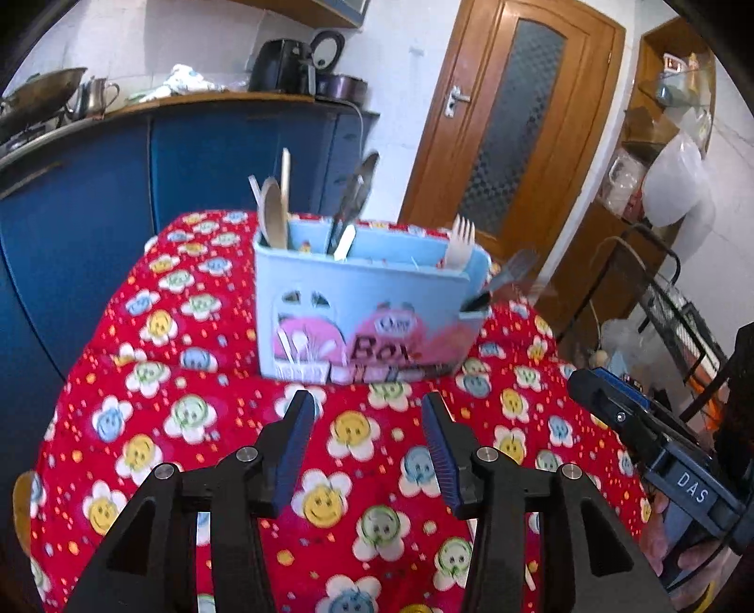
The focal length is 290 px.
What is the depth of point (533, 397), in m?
0.27
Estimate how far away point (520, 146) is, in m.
1.10
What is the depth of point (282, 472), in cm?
7.4
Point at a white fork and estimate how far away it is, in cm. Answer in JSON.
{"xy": [459, 250], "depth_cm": 24.8}
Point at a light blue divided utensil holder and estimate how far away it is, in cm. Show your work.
Location: (378, 316)
Edges: (256, 299), (462, 304)
Apparent size = √((462 - 256)² + (304 - 299)²) = 206 px
Physical size ≈ 14.7 cm
Distance = focal length · physical size / apparent size = 290 · 14.7 / 206 = 20.7 cm
